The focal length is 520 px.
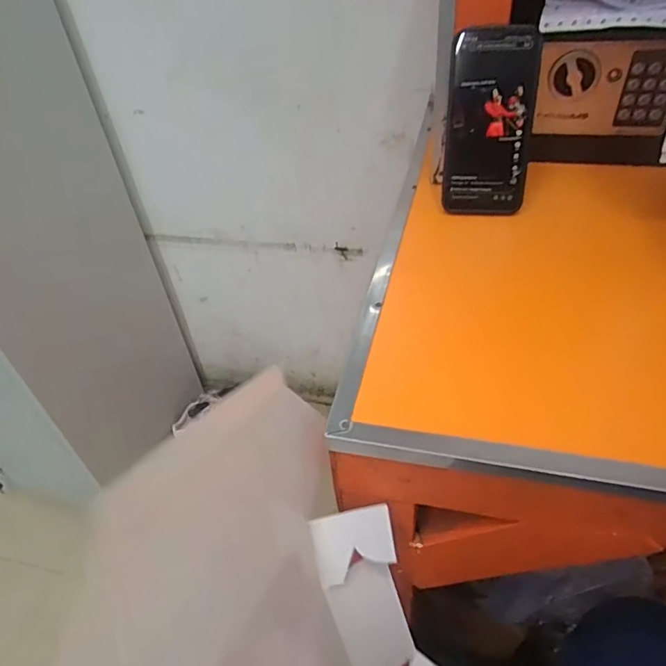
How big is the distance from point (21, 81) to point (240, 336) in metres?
0.735

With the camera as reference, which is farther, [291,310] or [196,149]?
[291,310]

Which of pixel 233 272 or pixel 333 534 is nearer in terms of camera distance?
pixel 333 534

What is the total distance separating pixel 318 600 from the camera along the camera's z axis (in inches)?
15.59

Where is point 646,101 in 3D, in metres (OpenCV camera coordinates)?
(0.331, -0.245, 0.552)

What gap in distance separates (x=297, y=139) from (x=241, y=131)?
4.53 inches

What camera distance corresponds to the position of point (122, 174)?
1.108m

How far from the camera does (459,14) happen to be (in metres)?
0.494

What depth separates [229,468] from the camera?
0.308 m

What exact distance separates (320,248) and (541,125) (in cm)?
60.3

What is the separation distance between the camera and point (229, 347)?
1.459m

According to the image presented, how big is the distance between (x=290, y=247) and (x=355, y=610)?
2.820 feet

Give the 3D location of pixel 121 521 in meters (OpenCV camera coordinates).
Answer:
(-0.100, 0.089, 0.246)

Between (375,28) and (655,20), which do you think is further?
(375,28)

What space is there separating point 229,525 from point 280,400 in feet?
0.294

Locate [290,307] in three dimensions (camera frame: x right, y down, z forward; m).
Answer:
(-0.105, -0.062, 1.283)

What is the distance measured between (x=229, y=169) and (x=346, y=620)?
0.902 m

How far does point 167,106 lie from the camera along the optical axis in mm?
1011

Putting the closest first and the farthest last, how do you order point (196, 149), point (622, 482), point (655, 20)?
point (622, 482), point (655, 20), point (196, 149)

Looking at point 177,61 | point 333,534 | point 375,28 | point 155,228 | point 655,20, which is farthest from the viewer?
point 155,228

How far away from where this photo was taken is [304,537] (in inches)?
15.27

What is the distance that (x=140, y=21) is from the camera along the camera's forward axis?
36.10 inches

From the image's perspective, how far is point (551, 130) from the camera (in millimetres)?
605
